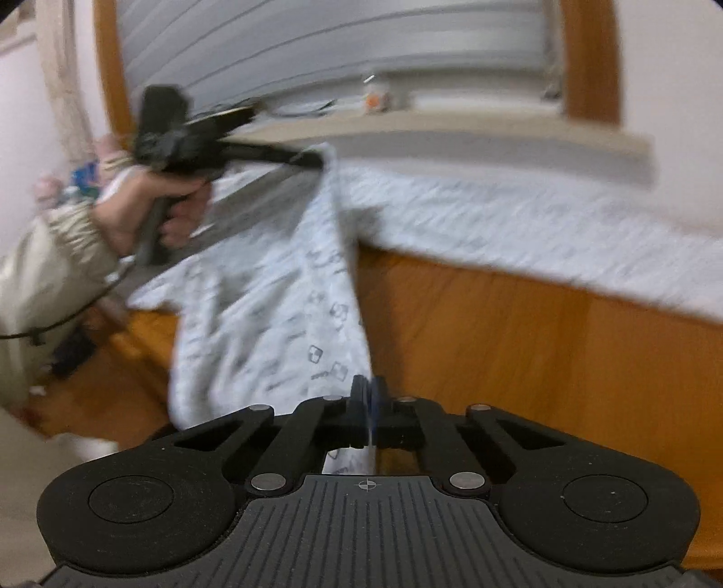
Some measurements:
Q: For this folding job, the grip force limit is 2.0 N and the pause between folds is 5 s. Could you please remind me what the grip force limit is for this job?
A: The grip force limit for this job is 2.0 N.
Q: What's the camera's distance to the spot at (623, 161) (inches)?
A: 13.1in
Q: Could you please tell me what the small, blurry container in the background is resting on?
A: The small container is resting on the pale ledge below the window.
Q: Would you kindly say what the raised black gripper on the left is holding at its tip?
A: It is holding up part of a whitish cloth with a small dark pattern.
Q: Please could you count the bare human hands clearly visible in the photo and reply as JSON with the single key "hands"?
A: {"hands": 1}
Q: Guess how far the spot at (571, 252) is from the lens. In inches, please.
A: 10.7in
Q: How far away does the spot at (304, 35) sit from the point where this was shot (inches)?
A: 20.1in
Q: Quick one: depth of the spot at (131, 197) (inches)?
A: 10.2in
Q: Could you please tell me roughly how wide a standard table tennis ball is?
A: About 40 mm across
